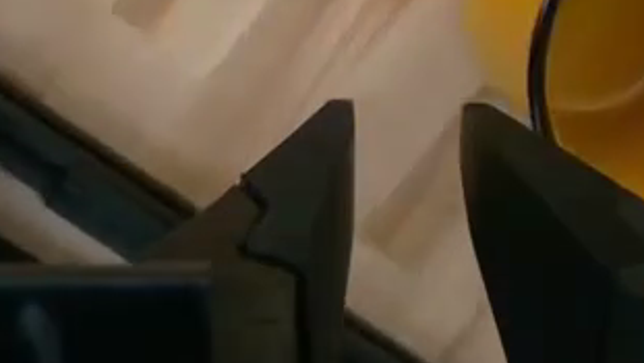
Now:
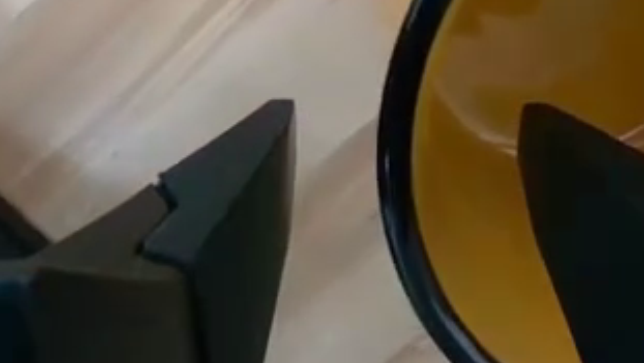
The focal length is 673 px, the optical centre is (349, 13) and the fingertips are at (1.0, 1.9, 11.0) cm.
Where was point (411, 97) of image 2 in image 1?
[542, 81]
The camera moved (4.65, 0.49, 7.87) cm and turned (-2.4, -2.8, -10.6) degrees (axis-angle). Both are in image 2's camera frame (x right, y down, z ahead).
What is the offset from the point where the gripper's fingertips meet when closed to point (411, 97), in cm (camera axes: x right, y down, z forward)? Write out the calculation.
Same point in image 1: (542, 81)
Lens distortion: small
Corrected for the turn = (542, 81) rotated by (2.4, 2.8, 10.6) degrees = (564, 91)
Parallax in x = 564 - 411 = 153 px
Pixels from centre = 564 - 349 = 215 px
Depth = (focal length * move right - pixels from centre * move ahead) / parallax = (673 * 4.65 - 215 * 7.87) / 153 = (3129.45 - 1692.05) / 153 = 1437.4 / 153 = 9.4 cm
Right of the camera = (x - centre x) * depth / focal length = (411 - 349) * 9.4 / 673 = 0.9 cm
Down from the camera = (y - centre y) * depth / focal length = (97 - 13) * 9.4 / 673 = 1.2 cm
Offset = (right, down, depth) - fingertips = (0.9, 1.2, 9.4) - (1.0, 1.9, 11.0) = (-0.1, -0.7, -1.6) cm
Between the fingers? maybe
